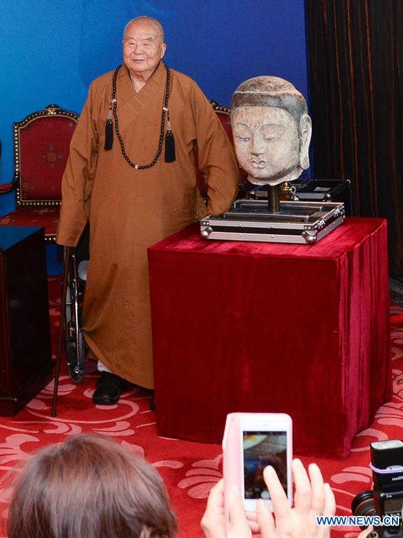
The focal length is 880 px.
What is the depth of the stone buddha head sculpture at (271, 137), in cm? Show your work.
Edge pixels: (271, 75), (271, 185)
True span: about 38.1 cm
Apparent span = 185 - 75 = 110 px
Distance from the camera = focal length * true span / apparent span = 880 * 38.1 / 110 = 304.8 cm
